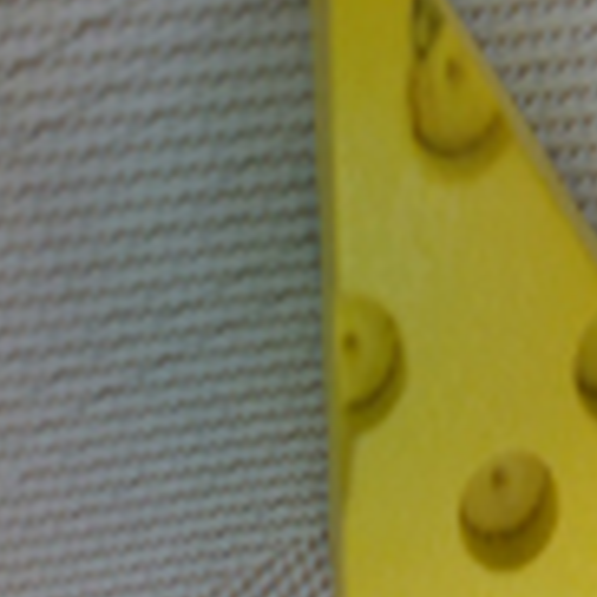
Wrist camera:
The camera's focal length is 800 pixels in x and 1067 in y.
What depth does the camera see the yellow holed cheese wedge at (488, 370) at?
The camera sees the yellow holed cheese wedge at (488, 370) at a depth of 0.073 metres.
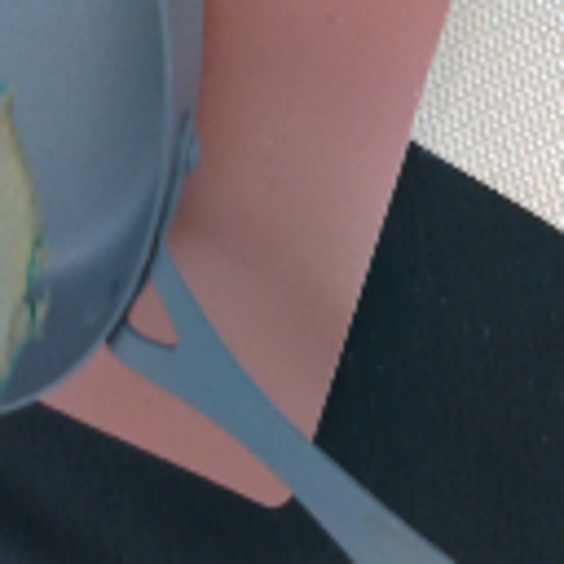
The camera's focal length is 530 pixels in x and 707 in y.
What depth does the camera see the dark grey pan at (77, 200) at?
The camera sees the dark grey pan at (77, 200) at a depth of 0.146 metres.
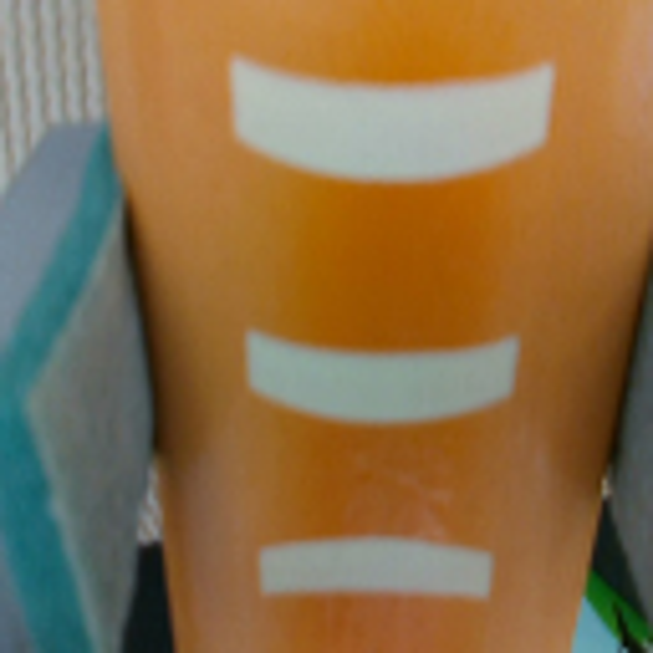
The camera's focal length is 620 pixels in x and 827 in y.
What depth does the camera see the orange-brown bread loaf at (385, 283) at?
The camera sees the orange-brown bread loaf at (385, 283) at a depth of 0.070 metres.
